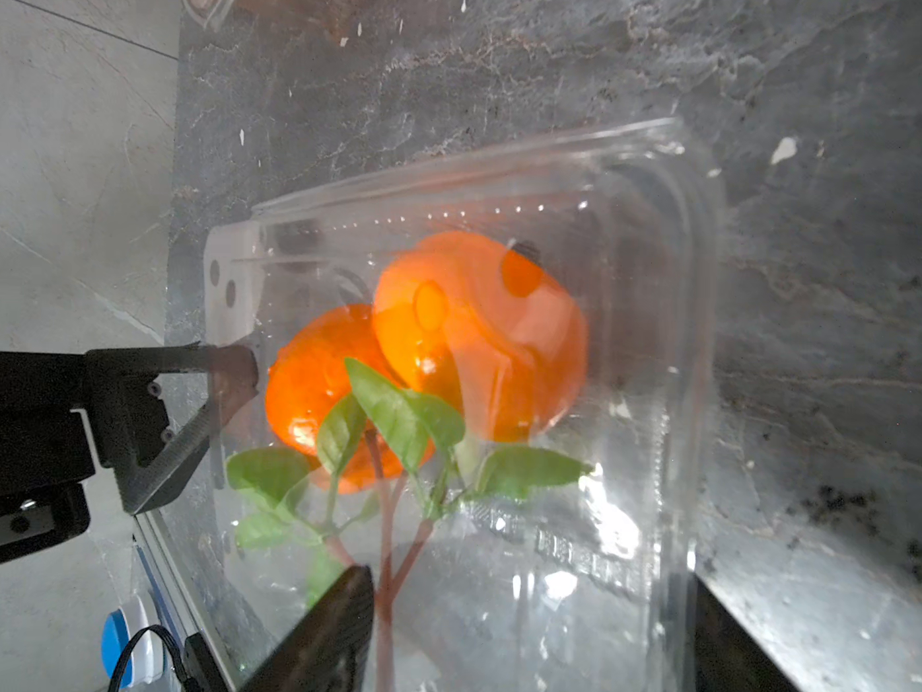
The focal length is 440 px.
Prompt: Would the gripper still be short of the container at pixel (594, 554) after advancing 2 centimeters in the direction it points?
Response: Yes.

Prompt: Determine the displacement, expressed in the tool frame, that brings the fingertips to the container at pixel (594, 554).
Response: 22 millimeters right, 35 millimeters down, 37 millimeters forward.

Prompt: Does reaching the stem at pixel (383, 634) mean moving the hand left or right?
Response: Left.

